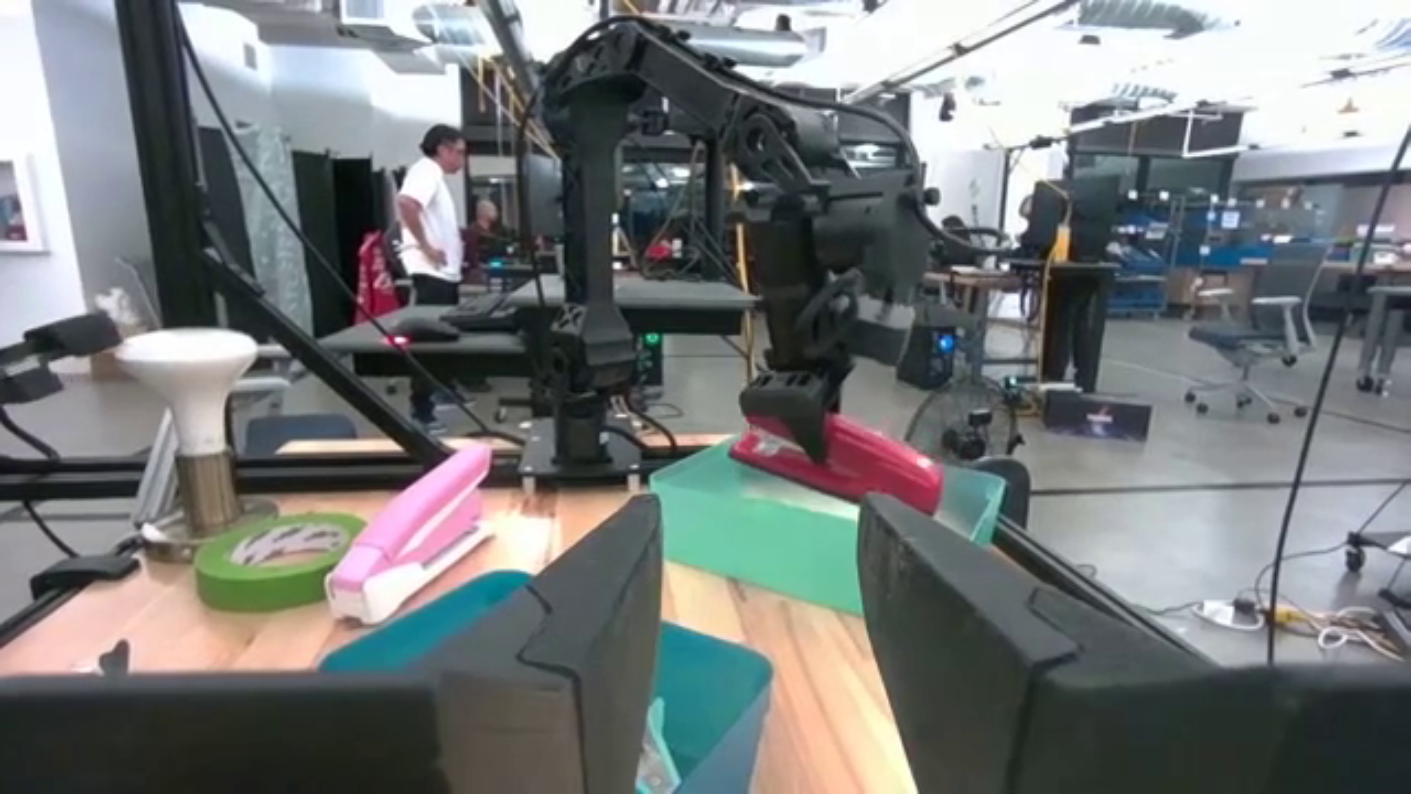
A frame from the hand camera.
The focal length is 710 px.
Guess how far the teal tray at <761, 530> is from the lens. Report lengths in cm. About 53.6 centimeters from the camera.
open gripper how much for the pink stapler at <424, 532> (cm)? Something like 6.4 centimeters.
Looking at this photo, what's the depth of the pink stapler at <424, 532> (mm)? It's 525 millimeters away.
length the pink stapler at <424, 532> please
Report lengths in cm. around 14.3 centimeters
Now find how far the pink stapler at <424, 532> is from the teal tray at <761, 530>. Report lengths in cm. 25.0 centimeters or so.
